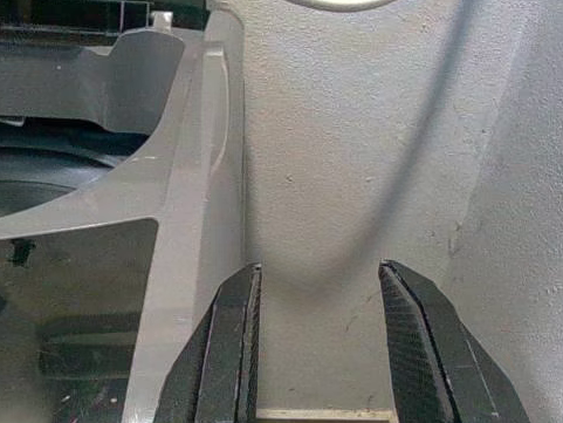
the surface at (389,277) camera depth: 4.2 in
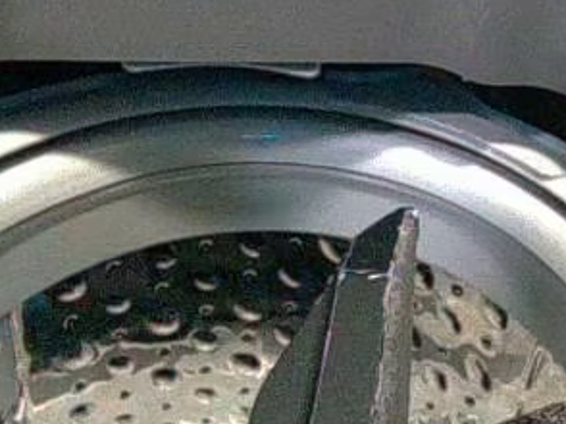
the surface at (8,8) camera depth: 14.2 in
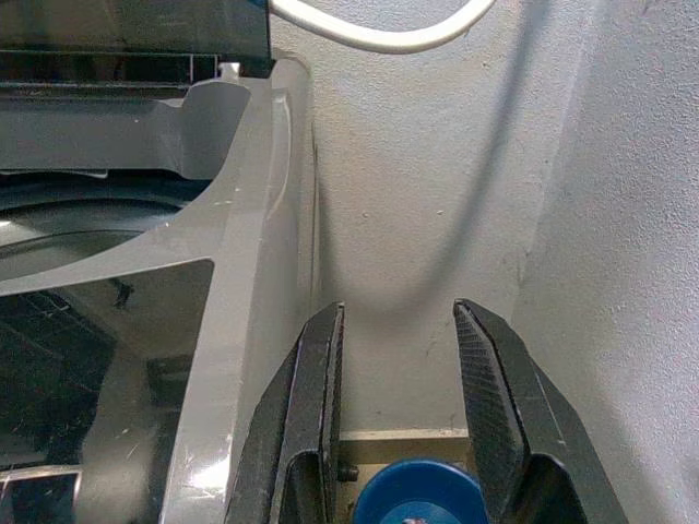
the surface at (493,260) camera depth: 26.0 in
